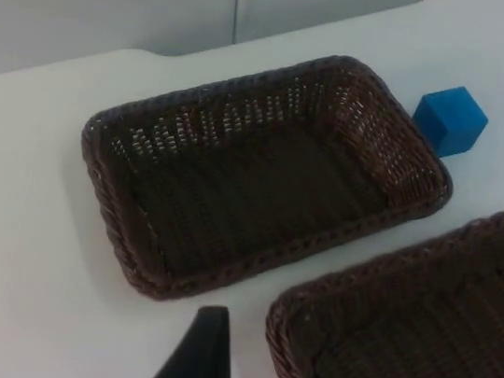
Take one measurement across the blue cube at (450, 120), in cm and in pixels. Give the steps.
True size ≈ 7.2 cm
Opposite edges: (431, 92), (470, 147)
Size in pixels = √((470 - 431)² + (147 - 92)²) = 67 px
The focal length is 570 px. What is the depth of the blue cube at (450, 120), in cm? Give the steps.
Distance from the camera = focal length · true size / size in pixels = 570 · 7.2 / 67 = 61.3 cm
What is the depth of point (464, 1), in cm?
77.4
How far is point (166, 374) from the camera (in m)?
0.09
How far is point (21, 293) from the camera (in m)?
0.48
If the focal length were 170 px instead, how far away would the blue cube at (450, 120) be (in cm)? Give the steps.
Distance from the camera = focal length · true size / size in pixels = 170 · 7.2 / 67 = 18.3 cm
